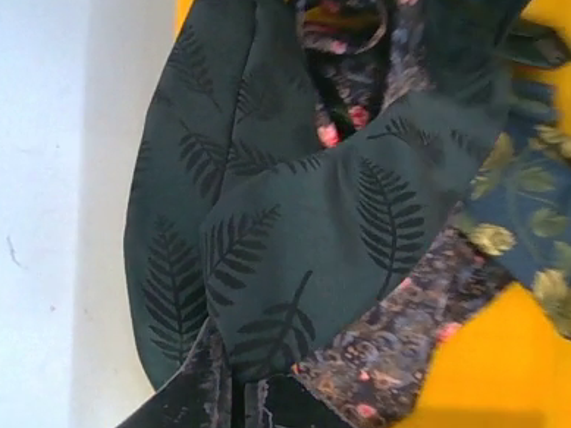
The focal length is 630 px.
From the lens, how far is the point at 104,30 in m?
0.365

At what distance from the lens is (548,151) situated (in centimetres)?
35.3

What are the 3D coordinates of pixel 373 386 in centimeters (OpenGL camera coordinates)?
(5.1, -10.0, -36.3)

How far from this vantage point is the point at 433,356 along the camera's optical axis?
37.8 centimetres

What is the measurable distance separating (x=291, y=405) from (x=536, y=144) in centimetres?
30.4

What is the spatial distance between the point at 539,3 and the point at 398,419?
262mm

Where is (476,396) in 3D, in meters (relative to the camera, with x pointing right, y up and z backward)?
(0.115, -0.111, -0.380)

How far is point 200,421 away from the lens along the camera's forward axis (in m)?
0.083

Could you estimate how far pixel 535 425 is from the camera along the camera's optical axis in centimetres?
38.2

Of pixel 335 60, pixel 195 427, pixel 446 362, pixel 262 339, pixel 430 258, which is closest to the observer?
pixel 195 427

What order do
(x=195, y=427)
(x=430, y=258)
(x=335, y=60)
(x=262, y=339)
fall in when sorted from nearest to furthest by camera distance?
(x=195, y=427) < (x=262, y=339) < (x=335, y=60) < (x=430, y=258)

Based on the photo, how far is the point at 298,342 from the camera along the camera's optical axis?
11.6cm

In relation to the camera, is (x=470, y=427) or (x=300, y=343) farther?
(x=470, y=427)

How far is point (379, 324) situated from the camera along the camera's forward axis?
0.355 m

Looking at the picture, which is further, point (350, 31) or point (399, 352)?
point (399, 352)

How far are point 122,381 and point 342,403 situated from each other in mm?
130

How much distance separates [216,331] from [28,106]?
28.6 cm

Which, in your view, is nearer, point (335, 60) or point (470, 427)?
point (335, 60)

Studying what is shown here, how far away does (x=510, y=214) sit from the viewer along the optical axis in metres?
0.361

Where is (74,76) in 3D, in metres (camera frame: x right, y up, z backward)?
(-0.122, 0.079, -0.363)

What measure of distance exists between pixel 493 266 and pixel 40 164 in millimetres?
270

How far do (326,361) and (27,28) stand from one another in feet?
0.844

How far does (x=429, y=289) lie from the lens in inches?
14.01
